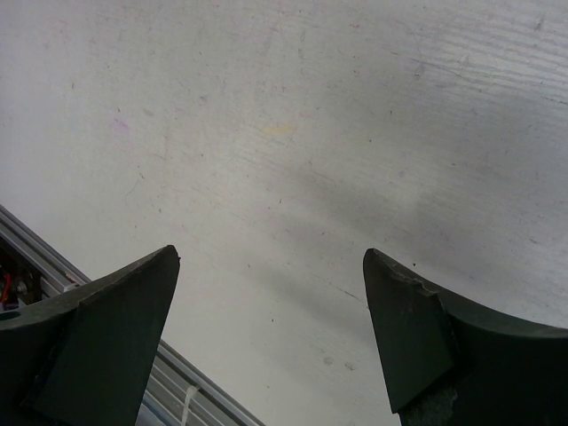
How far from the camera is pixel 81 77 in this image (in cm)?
30.3

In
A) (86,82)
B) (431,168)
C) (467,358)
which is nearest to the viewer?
(467,358)

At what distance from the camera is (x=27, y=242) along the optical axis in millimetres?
459

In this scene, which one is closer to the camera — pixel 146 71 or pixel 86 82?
pixel 146 71

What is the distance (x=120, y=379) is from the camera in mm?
98

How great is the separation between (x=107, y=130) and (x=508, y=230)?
1.005ft

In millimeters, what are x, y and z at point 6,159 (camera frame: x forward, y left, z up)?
(422, 341, 73)

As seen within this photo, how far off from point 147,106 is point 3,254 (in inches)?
15.41

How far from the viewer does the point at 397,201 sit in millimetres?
185

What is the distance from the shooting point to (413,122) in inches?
6.72

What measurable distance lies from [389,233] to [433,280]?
3.4 cm

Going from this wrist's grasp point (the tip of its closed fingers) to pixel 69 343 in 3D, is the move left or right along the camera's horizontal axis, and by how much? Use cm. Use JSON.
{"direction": "left", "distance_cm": 4.1}

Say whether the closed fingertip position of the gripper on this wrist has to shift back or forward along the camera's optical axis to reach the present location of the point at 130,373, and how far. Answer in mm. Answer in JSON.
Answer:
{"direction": "back", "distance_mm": 44}

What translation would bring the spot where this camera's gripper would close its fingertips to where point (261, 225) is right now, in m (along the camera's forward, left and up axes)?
(0.089, 0.009, 0.011)

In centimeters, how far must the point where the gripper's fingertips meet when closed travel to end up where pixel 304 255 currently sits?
7.9

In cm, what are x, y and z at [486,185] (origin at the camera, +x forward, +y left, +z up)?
(16.1, -9.5, 1.6)

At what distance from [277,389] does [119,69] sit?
0.282 metres

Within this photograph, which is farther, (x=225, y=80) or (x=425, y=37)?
(x=225, y=80)

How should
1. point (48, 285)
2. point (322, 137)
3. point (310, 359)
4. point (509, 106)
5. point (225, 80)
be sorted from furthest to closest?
point (48, 285), point (310, 359), point (225, 80), point (322, 137), point (509, 106)

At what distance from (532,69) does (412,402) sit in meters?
0.139

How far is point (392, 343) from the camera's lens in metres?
0.111

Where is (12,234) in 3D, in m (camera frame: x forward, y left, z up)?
(0.476, 0.376, -0.023)

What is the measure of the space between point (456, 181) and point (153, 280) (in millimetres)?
143

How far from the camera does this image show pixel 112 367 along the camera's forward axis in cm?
9.4

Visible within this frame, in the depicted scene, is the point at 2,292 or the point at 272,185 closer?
the point at 272,185

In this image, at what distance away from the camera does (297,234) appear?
0.734ft

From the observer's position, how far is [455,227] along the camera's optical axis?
0.173 m
